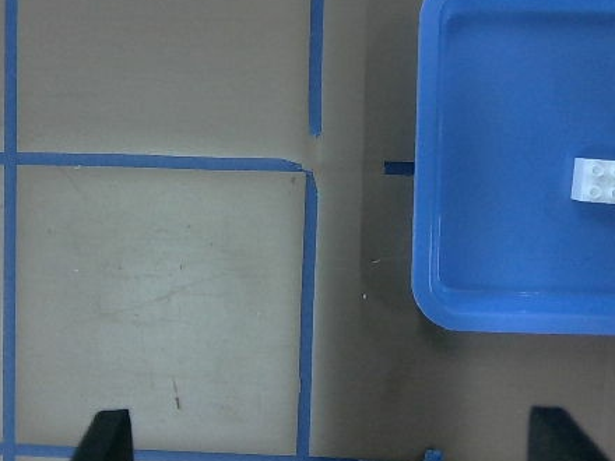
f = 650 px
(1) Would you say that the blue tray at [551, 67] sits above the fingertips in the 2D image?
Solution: Yes.
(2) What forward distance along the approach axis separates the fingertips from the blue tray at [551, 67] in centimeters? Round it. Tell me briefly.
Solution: 35 cm along the approach axis.
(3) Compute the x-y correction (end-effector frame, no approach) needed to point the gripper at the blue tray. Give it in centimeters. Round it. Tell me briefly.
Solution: Slide 19 cm right and 11 cm up.
